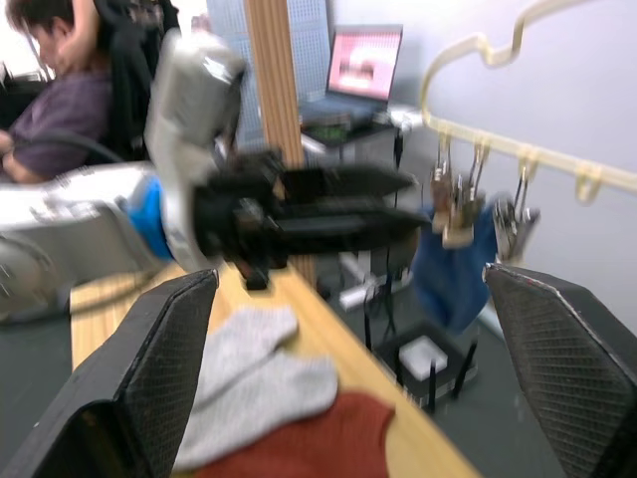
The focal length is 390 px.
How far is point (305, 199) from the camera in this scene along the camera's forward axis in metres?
0.215

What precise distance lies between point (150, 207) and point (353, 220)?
103 millimetres

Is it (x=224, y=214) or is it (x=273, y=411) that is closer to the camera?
(x=224, y=214)

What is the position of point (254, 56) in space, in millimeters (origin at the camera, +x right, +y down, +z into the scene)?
(-74, -207, 444)

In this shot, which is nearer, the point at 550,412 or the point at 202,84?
the point at 550,412

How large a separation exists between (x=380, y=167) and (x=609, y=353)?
160 millimetres

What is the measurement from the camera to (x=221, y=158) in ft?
0.633

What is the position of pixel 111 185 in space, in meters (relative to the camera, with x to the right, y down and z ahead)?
(-0.107, -0.026, 0.199)

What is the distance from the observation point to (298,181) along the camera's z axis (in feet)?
0.701

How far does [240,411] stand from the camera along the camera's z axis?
367 mm

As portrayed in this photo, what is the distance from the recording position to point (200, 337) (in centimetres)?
9.2

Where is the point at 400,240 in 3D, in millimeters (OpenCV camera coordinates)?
(40, 2, 191)

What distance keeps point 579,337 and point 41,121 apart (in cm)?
135.2

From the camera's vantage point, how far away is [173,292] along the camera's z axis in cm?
8.0

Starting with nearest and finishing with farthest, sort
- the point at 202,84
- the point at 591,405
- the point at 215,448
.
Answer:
the point at 591,405, the point at 202,84, the point at 215,448

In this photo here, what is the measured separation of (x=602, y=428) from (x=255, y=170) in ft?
0.514

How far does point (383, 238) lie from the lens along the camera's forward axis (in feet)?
0.610

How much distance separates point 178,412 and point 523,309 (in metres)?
0.078

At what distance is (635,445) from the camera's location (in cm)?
6.1

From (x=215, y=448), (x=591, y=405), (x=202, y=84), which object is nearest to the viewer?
(x=591, y=405)

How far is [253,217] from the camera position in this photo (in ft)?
0.586

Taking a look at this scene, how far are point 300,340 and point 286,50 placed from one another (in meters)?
0.339

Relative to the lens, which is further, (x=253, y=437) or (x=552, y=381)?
(x=253, y=437)
